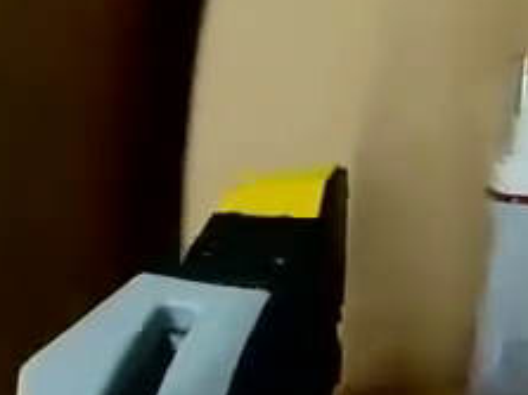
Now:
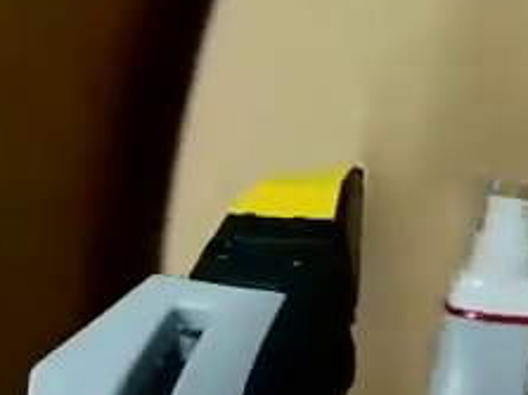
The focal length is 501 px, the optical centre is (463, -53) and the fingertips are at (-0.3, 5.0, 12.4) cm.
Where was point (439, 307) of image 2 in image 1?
[484, 194]
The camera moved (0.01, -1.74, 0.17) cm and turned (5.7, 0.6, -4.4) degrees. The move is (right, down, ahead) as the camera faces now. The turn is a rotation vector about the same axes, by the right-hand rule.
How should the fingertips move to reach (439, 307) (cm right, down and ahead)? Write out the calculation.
In image 1: (484, 194)
Lens distortion: too large to triangulate
Depth by eye ~ 12.8 cm
Right of the camera ~ -0.7 cm
Down from the camera ~ 11.4 cm
From the fingertips = (right, down, depth) - fingertips = (-0.7, 11.4, 12.8) - (-0.3, 5.0, 12.4) = (-0.4, 6.4, 0.4) cm
Is that point where the fingertips would close? no
